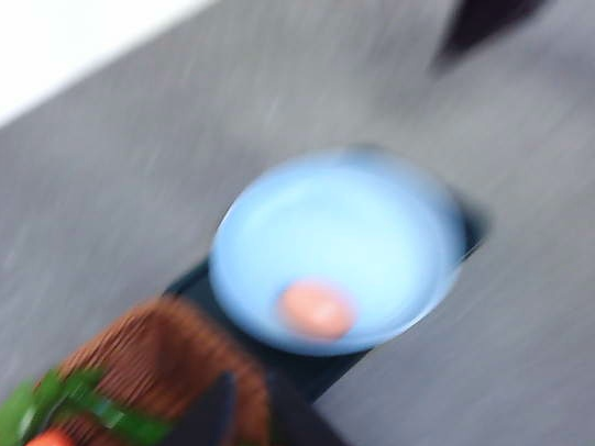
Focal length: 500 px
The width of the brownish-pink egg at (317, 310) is 61mm.
